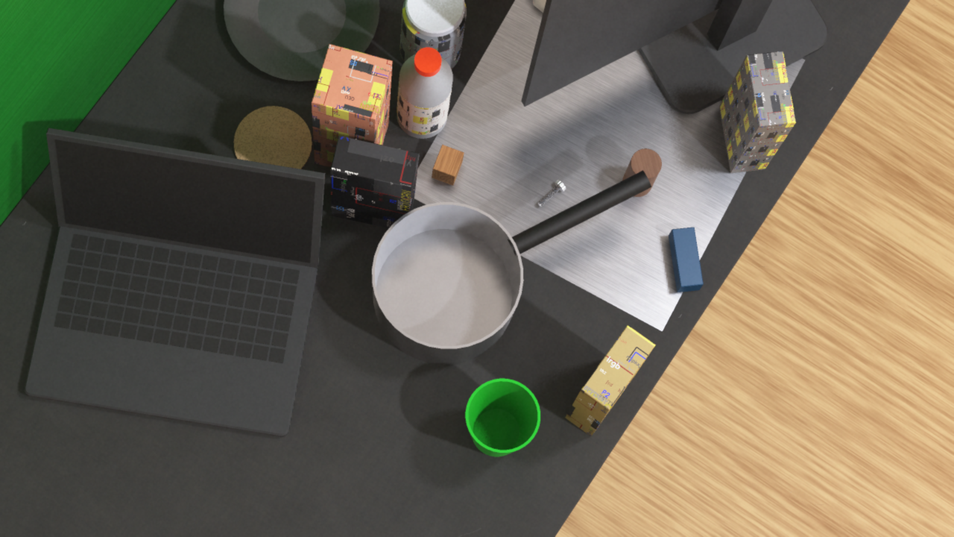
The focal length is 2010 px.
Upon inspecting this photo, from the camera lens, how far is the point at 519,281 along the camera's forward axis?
7.462 feet

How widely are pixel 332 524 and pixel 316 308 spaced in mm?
251

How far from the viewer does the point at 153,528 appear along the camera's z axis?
2.256 metres

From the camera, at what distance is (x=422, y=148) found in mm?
2391

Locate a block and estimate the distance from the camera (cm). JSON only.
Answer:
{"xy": [447, 165], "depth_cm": 234.9}

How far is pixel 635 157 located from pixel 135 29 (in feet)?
1.973

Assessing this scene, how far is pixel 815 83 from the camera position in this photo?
2443 millimetres

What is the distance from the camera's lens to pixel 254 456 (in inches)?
89.93

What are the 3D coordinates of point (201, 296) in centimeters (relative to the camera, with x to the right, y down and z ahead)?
(-31.6, 3.2, 231.5)

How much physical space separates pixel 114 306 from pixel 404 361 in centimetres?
33.7

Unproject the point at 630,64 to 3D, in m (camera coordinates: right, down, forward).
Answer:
(0.186, -0.246, 2.434)

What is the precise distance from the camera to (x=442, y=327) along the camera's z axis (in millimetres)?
2332

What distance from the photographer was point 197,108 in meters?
2.386

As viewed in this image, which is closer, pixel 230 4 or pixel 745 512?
pixel 230 4

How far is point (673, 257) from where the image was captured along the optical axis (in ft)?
7.757

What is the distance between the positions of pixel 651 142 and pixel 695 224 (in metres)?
0.114

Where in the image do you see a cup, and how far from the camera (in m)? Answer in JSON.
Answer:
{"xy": [502, 417], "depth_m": 2.310}

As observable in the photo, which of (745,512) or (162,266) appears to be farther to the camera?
(745,512)

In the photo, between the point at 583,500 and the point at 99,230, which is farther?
the point at 583,500
